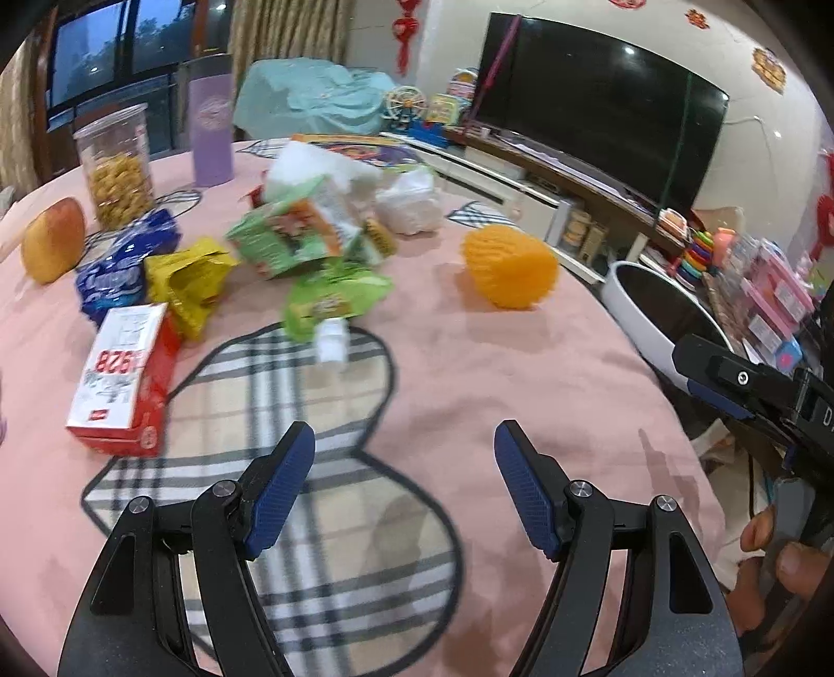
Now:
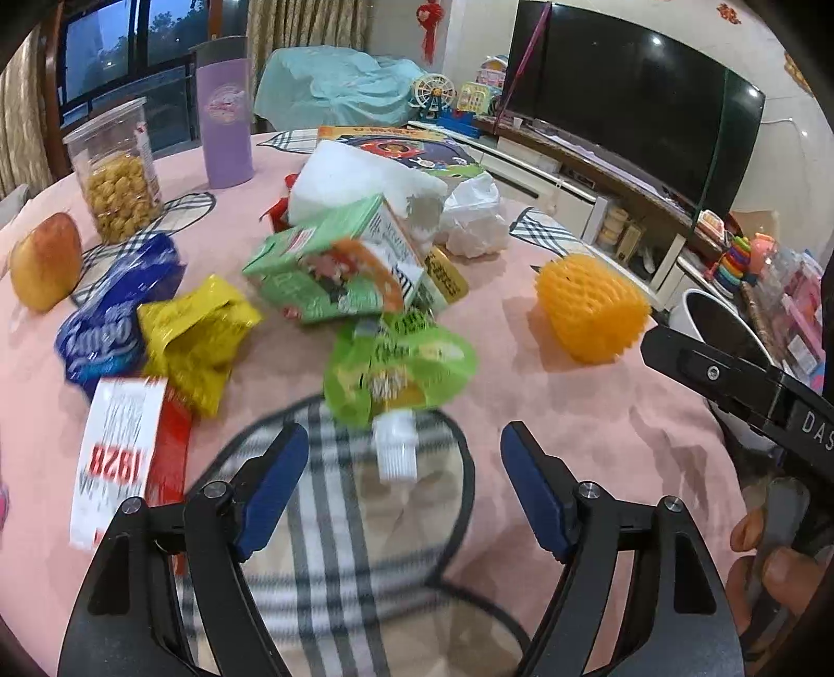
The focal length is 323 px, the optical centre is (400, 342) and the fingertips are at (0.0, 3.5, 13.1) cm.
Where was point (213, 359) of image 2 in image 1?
[201, 296]
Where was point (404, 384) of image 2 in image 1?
[338, 301]
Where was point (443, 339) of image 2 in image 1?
[373, 276]
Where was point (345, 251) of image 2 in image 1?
[300, 210]
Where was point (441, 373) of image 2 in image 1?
[365, 290]
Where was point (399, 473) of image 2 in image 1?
[331, 358]
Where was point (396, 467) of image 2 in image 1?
[329, 353]
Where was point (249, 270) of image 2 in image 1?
[231, 234]
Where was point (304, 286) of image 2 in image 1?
[272, 244]
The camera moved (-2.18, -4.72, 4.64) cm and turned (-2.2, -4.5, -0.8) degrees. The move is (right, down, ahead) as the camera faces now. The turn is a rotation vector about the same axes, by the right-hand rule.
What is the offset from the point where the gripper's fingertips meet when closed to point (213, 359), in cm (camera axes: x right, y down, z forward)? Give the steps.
Match in image 1: (201, 296)
Lens distortion: too large to triangulate
Depth ≈ 13.8 cm
Right of the camera ≈ -9.1 cm
Down from the camera ≈ 0.8 cm
From the fingertips = (right, down, depth) - fingertips = (-9.1, 0.8, 13.8) - (0.0, 3.5, 13.1) = (-9.1, -2.7, 0.7) cm
Between the fingers? no
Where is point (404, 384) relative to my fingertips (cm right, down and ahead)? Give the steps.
Match in image 1: (338, 301)
Lens distortion: small
With the camera's turn undone = (338, 301) rotated by (2.2, 4.5, 0.8) degrees = (364, 288)
Disparity in y = 288 - 384 = -96 px
Pixels from centre = 288 - 342 = -54 px
Depth = (focal length × move down - pixels from centre × move ahead) / disparity = (323 × (-4.72) - (-54) × 4.64) / (-96) = (-1524.56 - (-250.56)) / (-96) = -1274 / (-96) = 13.3 cm
Right of the camera = (x - centre x) × depth / focal length = (404 - 400) × 13.3 / 323 = 0.2 cm
Down from the camera = (y - centre y) × depth / focal length = (384 - 342) × 13.3 / 323 = 1.7 cm
From the fingertips = (right, down, depth) - fingertips = (0.2, 1.7, 13.3) - (0.0, 3.5, 13.1) = (0.2, -1.8, 0.2) cm
Between the fingers? maybe
